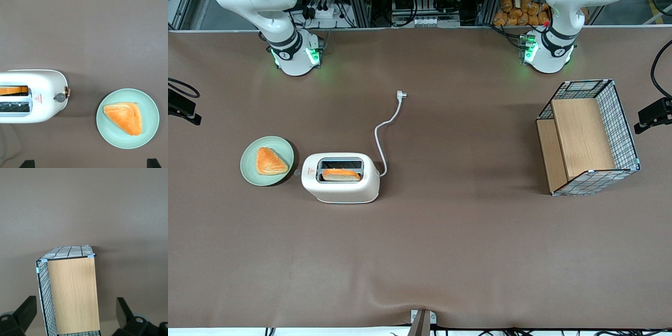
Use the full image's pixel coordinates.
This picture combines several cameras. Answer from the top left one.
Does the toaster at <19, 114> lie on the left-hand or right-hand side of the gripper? left
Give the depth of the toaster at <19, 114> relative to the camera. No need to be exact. about 482 millimetres
